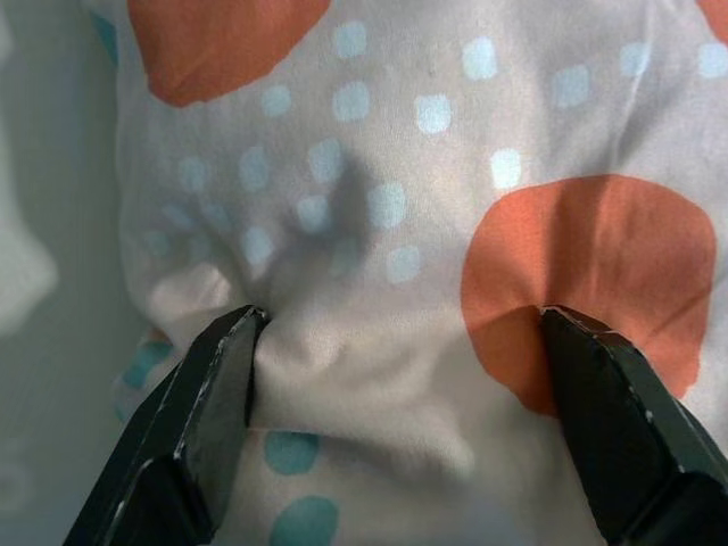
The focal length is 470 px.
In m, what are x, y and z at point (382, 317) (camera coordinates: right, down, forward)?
(0.003, 0.009, 0.095)

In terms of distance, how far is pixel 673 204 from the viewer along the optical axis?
9.8 centimetres

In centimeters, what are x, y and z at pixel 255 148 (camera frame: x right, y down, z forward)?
(-2.3, -2.5, 9.4)

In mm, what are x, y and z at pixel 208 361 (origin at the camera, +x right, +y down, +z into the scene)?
(-27, 15, 80)

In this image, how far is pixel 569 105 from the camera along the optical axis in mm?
96

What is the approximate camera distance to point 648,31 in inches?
3.60

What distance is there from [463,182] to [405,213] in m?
0.014

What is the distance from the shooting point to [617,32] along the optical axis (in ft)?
0.300

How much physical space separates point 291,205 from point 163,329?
4.7cm

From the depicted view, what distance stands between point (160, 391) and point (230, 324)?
0.017 metres

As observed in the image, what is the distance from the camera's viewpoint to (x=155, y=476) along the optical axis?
0.066 metres

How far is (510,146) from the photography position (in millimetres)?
96

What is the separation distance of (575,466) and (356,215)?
0.069 meters

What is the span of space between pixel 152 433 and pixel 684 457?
7.7 cm

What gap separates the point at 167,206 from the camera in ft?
0.343

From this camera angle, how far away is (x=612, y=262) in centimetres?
10.1

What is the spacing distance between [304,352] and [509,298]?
0.152 ft

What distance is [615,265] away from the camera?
0.331 feet
